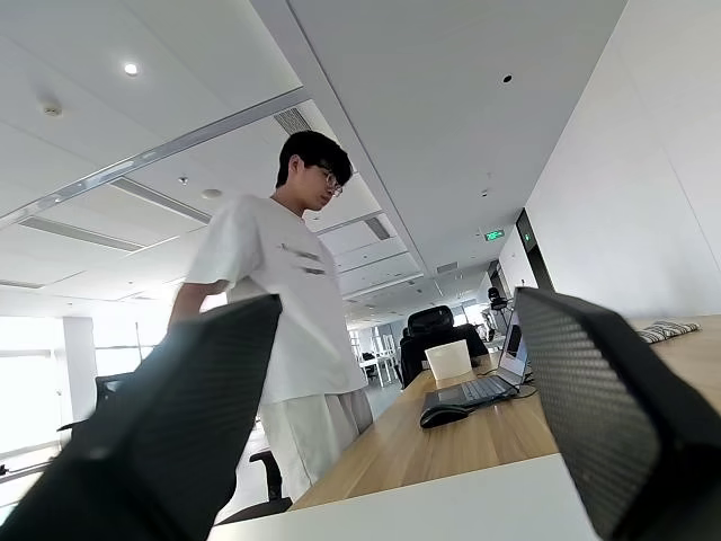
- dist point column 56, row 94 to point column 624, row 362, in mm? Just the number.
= 2152
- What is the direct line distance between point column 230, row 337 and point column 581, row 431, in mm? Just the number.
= 75
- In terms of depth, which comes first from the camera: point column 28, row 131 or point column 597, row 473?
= point column 597, row 473
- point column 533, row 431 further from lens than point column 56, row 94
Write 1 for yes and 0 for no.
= 0
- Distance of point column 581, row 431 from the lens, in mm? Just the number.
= 69
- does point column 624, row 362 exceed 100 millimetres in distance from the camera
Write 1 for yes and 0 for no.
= 0
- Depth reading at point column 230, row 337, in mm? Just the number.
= 73
